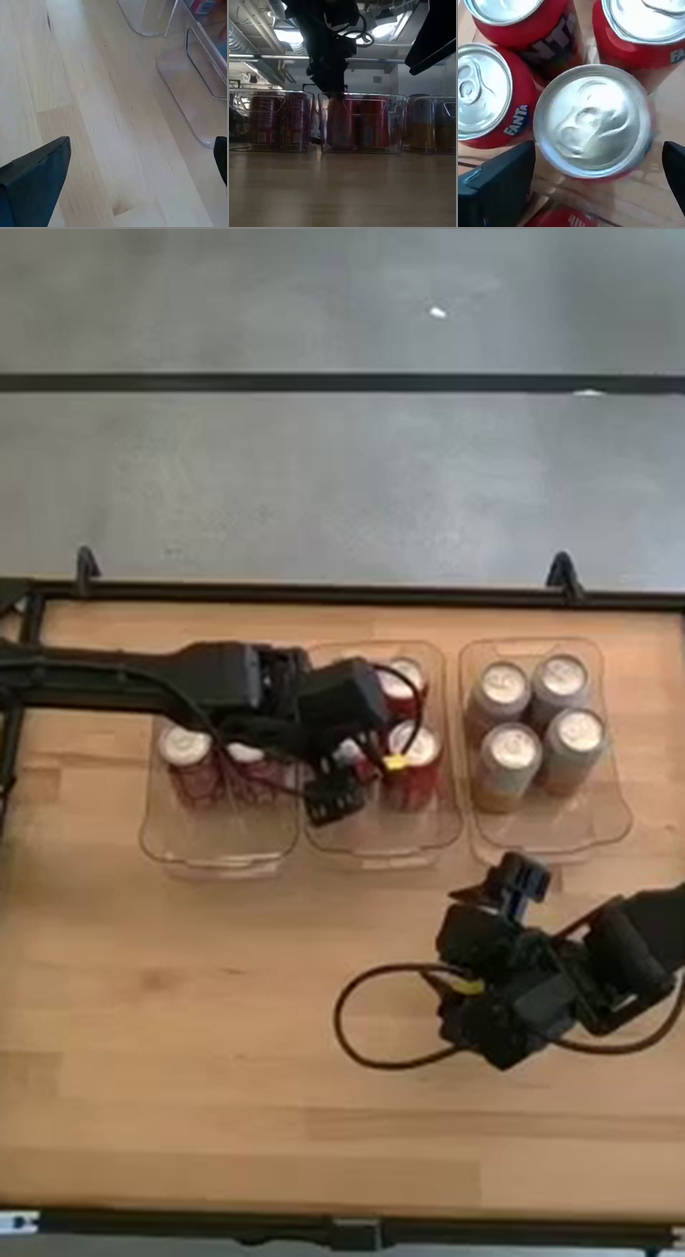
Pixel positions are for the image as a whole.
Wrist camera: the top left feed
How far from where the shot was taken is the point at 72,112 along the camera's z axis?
0.804 ft

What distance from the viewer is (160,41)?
29.2cm

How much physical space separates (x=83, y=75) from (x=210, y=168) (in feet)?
0.63

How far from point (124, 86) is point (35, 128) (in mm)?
115

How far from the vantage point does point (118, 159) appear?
0.23 metres

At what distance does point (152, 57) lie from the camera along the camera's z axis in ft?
0.92

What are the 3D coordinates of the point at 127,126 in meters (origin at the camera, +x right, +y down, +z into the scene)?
(0.017, 0.016, 0.246)

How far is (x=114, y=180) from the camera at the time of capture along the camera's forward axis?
0.736ft

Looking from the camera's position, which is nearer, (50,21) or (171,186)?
(171,186)

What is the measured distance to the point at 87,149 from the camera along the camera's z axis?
0.23 m

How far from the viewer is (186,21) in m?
0.18

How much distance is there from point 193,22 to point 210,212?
19.9 centimetres

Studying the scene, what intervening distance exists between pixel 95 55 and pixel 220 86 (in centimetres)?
17.8

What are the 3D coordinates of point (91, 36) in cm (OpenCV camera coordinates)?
(-3.0, -10.4, 28.2)

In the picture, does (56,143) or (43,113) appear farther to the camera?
(43,113)

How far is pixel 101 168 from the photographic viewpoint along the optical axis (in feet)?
0.75

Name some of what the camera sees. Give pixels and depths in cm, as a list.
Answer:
- tray wall (208, 82): 27.8 cm

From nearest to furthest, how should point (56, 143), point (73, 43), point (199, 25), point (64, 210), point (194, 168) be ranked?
1. point (56, 143)
2. point (199, 25)
3. point (64, 210)
4. point (194, 168)
5. point (73, 43)
